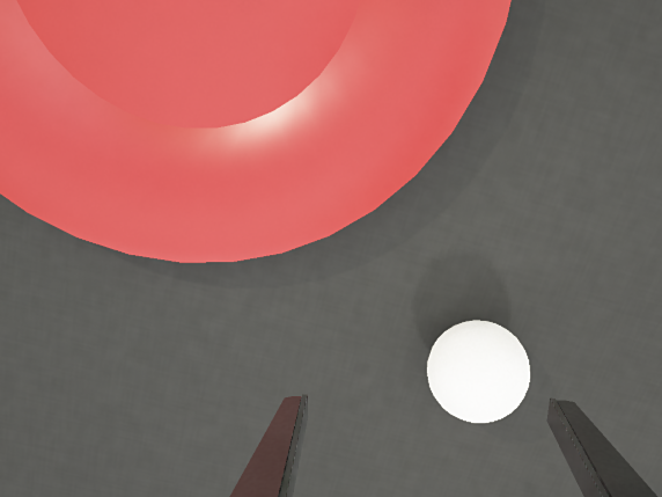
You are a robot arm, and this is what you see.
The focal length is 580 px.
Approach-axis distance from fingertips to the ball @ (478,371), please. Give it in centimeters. 6.0
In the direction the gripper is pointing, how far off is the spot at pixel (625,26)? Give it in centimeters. 9.0
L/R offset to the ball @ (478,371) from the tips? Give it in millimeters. 21 right
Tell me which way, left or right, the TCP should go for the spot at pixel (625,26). right
